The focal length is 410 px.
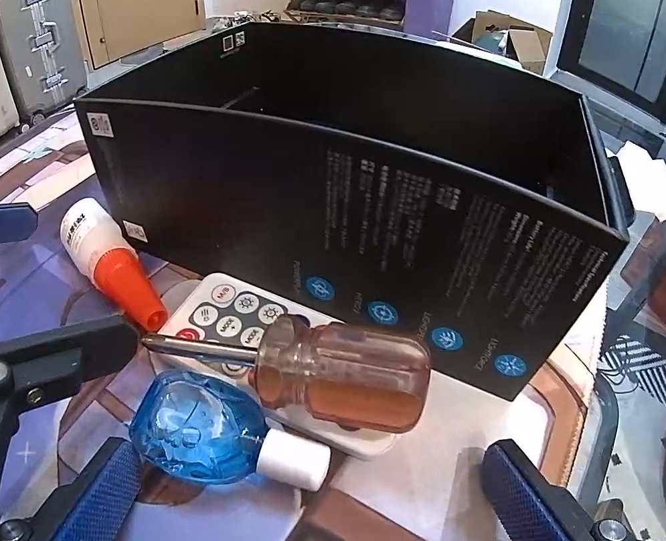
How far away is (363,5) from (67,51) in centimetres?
134.9

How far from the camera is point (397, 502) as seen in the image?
0.102m

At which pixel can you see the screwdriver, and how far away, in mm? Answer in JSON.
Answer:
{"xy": [348, 375], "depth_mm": 97}

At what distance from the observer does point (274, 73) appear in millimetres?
209

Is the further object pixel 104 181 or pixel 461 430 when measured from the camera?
pixel 104 181

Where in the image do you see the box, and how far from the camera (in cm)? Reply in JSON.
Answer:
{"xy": [361, 201], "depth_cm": 10.2}

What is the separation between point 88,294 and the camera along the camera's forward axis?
0.494 feet

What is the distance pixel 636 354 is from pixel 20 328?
0.936 metres

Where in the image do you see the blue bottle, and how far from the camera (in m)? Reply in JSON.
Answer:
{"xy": [207, 436], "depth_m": 0.097}

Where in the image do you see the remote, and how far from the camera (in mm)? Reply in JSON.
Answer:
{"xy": [227, 315], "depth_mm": 137}

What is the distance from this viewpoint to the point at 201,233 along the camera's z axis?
139 mm

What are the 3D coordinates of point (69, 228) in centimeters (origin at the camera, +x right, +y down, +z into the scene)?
(-11.5, -2.2, 15.4)

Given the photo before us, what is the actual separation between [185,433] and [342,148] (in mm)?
82

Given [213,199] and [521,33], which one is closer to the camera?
[213,199]

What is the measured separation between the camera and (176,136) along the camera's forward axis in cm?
11.2

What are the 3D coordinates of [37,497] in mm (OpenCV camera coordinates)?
(-95, 69, 90)

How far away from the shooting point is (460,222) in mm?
92

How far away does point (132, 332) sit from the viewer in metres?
0.110

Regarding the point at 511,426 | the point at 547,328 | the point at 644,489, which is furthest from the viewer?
the point at 644,489

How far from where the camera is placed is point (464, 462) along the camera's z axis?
0.111 meters

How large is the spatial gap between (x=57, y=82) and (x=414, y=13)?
1.560m
